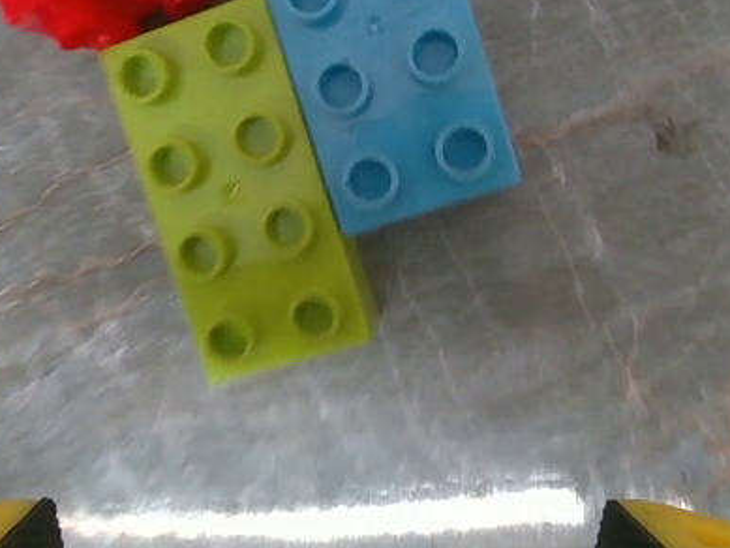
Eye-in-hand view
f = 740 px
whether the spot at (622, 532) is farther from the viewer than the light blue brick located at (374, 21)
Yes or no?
no
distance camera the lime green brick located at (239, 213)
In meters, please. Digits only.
0.128
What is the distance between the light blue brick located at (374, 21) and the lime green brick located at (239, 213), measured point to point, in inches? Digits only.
1.6
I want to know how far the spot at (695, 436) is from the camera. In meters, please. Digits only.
0.146
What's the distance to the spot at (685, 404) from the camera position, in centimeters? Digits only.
14.6
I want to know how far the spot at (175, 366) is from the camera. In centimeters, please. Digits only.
15.5
